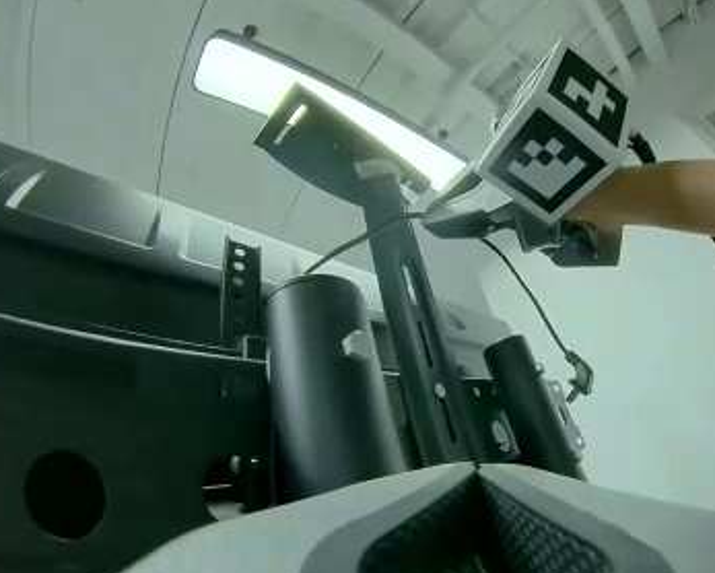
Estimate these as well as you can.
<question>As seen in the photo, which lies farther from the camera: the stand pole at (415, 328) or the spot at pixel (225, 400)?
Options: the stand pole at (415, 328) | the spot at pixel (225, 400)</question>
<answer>the stand pole at (415, 328)</answer>
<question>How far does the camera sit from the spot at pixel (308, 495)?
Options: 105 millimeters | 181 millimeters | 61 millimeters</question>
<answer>105 millimeters</answer>
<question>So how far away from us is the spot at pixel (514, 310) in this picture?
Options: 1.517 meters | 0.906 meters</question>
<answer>1.517 meters</answer>
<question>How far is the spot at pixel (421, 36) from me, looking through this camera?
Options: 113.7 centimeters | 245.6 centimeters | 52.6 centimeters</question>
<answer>113.7 centimeters</answer>
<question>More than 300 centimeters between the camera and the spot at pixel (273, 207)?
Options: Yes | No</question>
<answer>No</answer>
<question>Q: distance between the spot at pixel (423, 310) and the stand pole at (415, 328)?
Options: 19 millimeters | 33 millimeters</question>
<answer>33 millimeters</answer>
